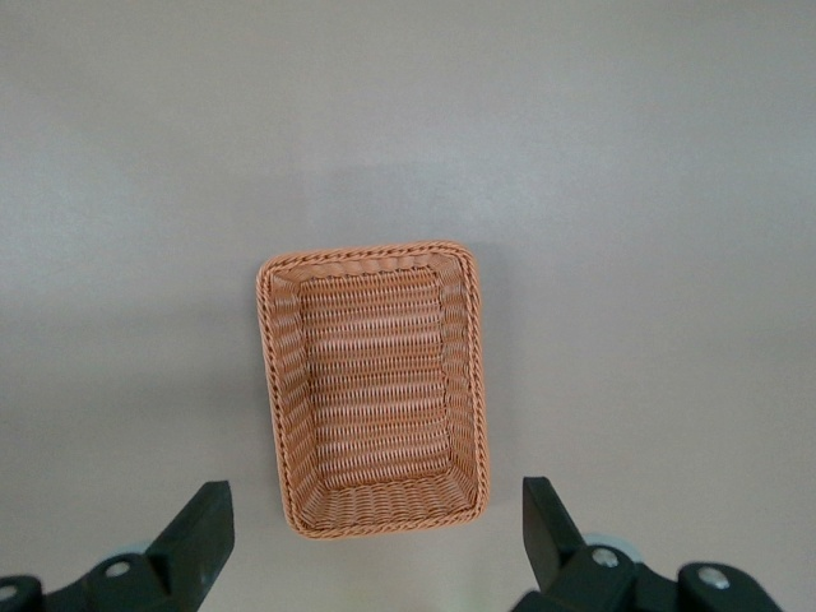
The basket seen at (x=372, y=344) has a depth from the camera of 0.601 m.
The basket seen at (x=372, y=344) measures 0.237 m across.
